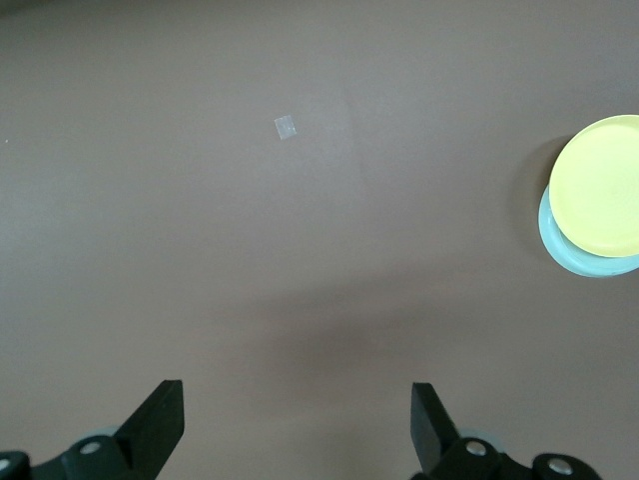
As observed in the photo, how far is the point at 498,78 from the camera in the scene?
0.527 meters

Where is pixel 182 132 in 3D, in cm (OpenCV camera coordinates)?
(-20.5, -16.3, 56.2)

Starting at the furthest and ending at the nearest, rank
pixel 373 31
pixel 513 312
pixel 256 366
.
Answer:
pixel 256 366, pixel 513 312, pixel 373 31

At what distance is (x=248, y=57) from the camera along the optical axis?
0.541 m

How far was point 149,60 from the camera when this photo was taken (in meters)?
0.549

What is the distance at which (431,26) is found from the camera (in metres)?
0.522

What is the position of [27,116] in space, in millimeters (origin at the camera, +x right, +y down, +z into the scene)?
(-439, -190, 571)

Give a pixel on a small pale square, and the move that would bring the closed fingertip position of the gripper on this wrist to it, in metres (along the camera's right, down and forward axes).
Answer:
[287, 127], offset (-0.040, -0.229, 0.388)

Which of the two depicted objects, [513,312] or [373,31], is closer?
[373,31]

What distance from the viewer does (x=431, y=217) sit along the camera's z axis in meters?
0.560

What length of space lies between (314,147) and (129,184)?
28.3 centimetres

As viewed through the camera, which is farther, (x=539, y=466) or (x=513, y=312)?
(x=513, y=312)

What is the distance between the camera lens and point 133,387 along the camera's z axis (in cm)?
62.8

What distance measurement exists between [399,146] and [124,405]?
602 mm

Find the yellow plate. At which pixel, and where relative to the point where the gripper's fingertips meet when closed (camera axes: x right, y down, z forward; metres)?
[599,184], offset (0.387, -0.144, 0.358)

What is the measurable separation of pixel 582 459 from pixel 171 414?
70.9 centimetres

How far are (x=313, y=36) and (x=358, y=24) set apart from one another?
6.5cm

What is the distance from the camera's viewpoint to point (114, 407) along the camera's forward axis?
0.636 metres

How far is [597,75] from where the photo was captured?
521 millimetres
